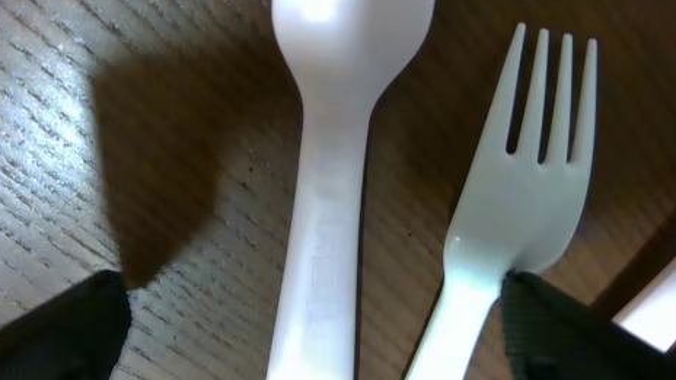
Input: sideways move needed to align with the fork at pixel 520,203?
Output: right by 1.8 inches
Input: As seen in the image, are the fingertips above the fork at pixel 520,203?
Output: no
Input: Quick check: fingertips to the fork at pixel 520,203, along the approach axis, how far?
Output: 0.5 inches
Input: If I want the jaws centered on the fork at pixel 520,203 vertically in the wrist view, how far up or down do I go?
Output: up by 0.5 inches
